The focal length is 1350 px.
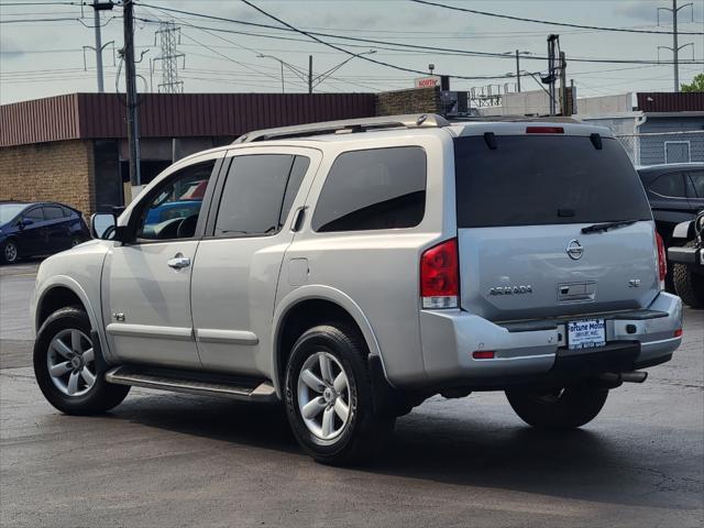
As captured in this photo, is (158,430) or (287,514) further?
(158,430)

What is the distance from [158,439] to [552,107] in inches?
1438

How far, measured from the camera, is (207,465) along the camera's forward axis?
7.87 metres

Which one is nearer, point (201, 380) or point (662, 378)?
point (201, 380)

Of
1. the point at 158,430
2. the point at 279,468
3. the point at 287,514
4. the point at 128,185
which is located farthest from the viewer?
the point at 128,185

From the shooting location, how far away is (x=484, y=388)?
23.6 ft

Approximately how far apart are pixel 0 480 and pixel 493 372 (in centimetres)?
285

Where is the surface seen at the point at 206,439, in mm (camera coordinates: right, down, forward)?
(-946, 1139, 8758)

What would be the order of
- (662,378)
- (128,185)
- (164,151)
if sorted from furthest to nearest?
(164,151)
(128,185)
(662,378)

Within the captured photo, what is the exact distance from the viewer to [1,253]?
32.8 meters

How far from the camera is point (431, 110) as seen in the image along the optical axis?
4659 cm

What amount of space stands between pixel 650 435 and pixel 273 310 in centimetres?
254

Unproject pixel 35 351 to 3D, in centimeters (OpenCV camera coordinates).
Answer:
(-235, 65, 1002)

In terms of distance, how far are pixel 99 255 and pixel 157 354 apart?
0.97 meters

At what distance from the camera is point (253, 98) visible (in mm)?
45531

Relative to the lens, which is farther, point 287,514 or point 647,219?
point 647,219

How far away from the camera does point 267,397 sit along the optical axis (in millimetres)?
8086

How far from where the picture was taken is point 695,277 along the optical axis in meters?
16.5

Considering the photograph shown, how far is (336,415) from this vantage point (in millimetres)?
7715

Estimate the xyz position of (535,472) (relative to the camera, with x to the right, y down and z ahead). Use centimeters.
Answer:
(101, 115, 745)

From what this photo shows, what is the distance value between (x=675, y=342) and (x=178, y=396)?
4.38 metres

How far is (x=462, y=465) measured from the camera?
770 centimetres

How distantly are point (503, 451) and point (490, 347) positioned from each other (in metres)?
1.30
